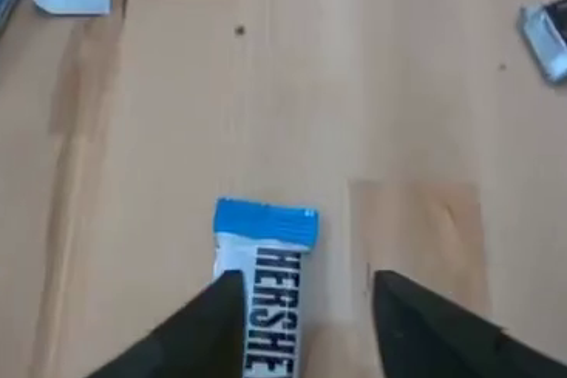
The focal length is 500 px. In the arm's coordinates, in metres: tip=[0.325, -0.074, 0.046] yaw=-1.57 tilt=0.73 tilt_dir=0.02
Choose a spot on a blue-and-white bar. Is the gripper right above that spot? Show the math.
Blue-and-white bar: at (268, 337)
Spot straight below the gripper: (302, 320)
Gap right in the image ≈ -0.010 m
Gap up in the image ≈ -0.005 m
Image right, in the arm's axes = (cos(yaw), sin(yaw)) = (cos(-1.57), sin(-1.57)) = (0.001, -1.000)
Image up, in the arm's axes = (-sin(yaw), cos(yaw)) = (1.000, 0.001)
Move = gap right × image right + gap up × image up = -0.010 × (0.001, -1.000) + (-0.005) × (1.000, 0.001) = (-0.005, 0.010) m
Goal = tip + move = (0.325, -0.074) + (-0.005, 0.010) = (0.320, -0.064) m
Distance to move = √((-0.005)² + 0.010²) = 0.011 m
Lined up (within 0.02 m)? 0.011 < 0.02, so yes
